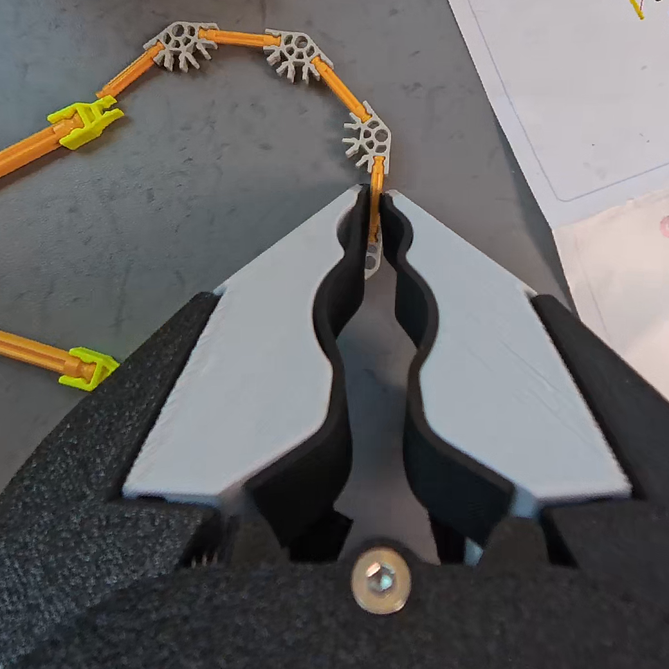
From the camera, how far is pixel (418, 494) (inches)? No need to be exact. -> 3
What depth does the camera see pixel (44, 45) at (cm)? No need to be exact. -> 16
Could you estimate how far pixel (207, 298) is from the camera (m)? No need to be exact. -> 0.10
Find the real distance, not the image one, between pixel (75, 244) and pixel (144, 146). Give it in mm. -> 36
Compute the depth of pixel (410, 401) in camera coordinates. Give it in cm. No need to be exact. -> 8
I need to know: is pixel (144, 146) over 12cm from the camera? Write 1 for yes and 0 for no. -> 1
